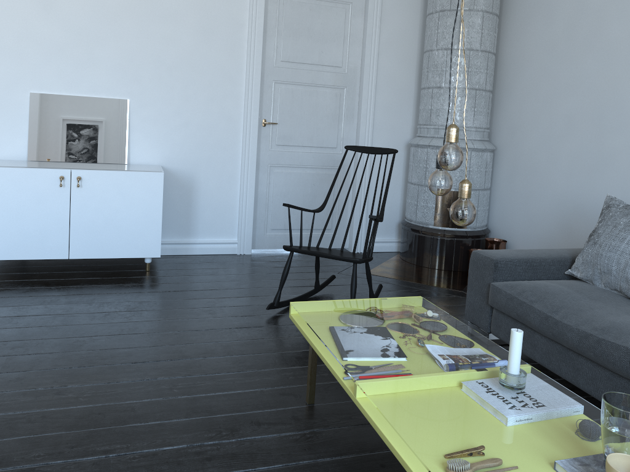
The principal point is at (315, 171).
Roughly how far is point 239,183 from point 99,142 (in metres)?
1.14

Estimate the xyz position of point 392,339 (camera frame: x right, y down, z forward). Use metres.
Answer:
(1.42, 3.10, 9.99)

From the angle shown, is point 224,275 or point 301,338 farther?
point 224,275

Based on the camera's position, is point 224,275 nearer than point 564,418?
Yes

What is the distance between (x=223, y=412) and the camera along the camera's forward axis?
2083 millimetres

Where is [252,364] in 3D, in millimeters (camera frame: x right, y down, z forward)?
(-289, 896, 2509)

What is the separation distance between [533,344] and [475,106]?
2.35 meters

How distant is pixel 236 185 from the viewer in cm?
456

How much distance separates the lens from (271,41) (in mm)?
4582

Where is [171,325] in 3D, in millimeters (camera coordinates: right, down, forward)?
(-773, 832, 2926)

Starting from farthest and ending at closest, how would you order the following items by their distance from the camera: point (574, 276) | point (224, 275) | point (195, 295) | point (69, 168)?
point (69, 168) → point (224, 275) → point (195, 295) → point (574, 276)

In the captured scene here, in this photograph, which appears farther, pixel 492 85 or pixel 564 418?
pixel 564 418

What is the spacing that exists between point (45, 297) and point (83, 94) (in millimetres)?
1615

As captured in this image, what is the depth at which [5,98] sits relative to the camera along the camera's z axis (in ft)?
13.0

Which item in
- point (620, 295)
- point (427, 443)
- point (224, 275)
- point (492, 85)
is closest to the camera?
point (620, 295)

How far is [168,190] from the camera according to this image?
4.38 meters

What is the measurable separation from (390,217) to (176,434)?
3.38 metres

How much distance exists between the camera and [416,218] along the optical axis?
4.62 meters

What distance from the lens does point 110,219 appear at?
3737mm

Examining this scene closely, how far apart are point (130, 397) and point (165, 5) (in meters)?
3.07

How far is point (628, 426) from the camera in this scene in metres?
1.16

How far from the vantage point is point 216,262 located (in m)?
4.30

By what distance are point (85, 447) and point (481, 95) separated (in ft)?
12.3
